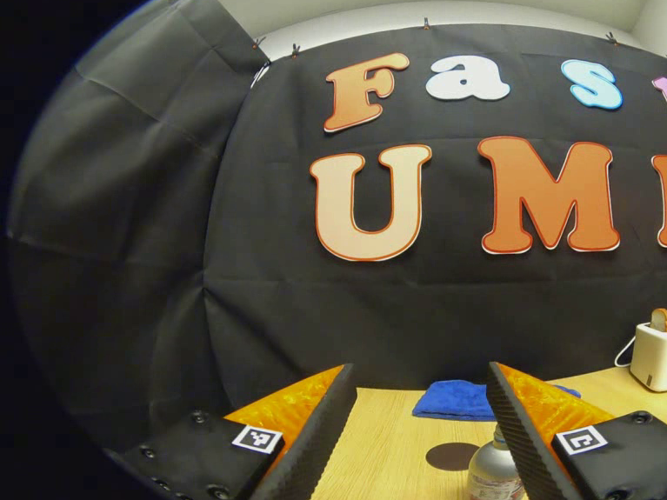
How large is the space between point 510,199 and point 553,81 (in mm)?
446

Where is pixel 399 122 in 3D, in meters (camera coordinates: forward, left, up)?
(0.595, -0.139, 0.352)

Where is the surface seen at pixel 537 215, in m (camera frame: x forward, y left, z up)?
(0.442, -0.402, 0.083)

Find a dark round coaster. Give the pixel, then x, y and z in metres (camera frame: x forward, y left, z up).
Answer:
(452, 456), at (0.279, -0.143, -0.355)

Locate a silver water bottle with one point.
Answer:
[493, 490]

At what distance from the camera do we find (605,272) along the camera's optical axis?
391 mm

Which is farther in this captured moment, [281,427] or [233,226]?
[233,226]

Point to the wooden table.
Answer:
(383, 490)

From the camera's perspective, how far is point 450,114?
0.537 metres

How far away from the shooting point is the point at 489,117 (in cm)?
49.5

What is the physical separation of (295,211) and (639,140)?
0.966m

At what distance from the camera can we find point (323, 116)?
69.7 centimetres

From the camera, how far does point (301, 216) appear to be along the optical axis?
663 mm

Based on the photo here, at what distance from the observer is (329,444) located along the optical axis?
89 millimetres

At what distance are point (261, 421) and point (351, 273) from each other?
1.691 feet

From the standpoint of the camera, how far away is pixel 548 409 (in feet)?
0.214

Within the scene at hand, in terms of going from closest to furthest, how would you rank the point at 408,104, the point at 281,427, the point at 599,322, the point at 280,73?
the point at 281,427, the point at 599,322, the point at 408,104, the point at 280,73

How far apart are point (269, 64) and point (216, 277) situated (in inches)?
33.86

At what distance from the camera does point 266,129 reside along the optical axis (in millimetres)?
754

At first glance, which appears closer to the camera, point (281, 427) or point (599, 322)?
point (281, 427)
